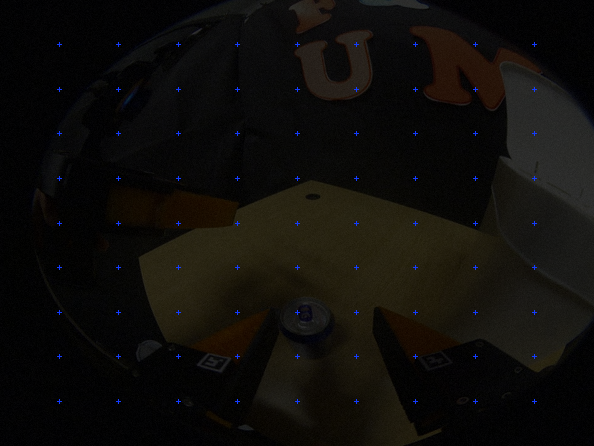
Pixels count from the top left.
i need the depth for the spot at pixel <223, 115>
About 62.3 cm
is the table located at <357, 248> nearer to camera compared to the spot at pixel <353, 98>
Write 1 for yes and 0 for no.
1
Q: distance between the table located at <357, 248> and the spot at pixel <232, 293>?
About 23.6 cm
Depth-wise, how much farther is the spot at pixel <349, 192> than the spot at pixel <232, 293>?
About 29.9 cm
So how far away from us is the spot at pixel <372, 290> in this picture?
About 25.8 cm
